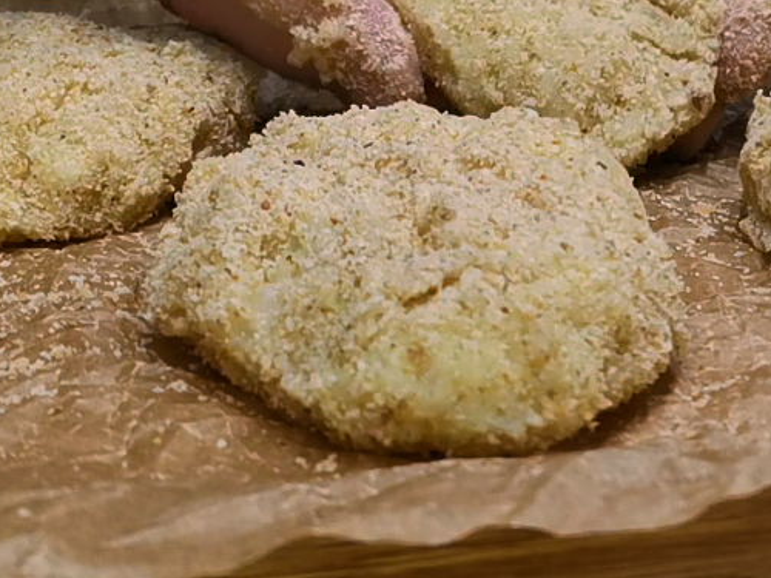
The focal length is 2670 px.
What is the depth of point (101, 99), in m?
0.517
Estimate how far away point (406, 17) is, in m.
0.528
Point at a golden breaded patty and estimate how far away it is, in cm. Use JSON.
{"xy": [423, 278], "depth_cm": 42.9}
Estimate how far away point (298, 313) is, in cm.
43.6
